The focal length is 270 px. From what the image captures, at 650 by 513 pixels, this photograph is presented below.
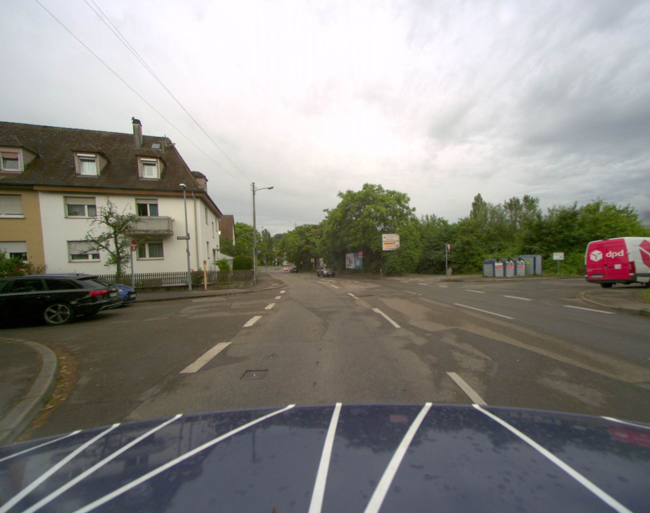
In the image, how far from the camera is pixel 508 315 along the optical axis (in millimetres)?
7788

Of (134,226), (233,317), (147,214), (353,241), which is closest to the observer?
(233,317)

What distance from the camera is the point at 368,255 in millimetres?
33932

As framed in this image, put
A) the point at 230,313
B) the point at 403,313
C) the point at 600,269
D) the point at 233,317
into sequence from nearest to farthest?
the point at 403,313
the point at 233,317
the point at 230,313
the point at 600,269

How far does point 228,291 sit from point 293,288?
4703 mm

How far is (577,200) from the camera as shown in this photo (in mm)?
31012

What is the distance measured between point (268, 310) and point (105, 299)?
5.08 m

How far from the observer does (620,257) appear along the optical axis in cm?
1219

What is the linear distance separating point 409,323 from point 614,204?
1229 inches

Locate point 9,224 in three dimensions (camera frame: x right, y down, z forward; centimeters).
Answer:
(-1918, -188, 1755)

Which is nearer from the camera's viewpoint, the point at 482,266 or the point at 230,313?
the point at 230,313

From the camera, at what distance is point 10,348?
19.3 feet

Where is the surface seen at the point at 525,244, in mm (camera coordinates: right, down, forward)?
(21554, -1294, 27431)

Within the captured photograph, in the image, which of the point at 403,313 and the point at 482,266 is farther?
the point at 482,266

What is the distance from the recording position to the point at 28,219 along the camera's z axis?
58.3ft

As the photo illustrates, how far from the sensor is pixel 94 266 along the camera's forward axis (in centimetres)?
1853

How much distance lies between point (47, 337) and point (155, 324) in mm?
2352

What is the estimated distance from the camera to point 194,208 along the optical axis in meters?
19.9

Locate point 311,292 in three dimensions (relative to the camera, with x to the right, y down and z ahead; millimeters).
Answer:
(-786, 2286, 16722)

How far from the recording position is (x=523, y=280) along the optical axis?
65.5 feet

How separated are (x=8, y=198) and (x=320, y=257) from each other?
166ft

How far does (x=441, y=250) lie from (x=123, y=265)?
34.0 m

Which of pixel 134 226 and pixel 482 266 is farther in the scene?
pixel 482 266
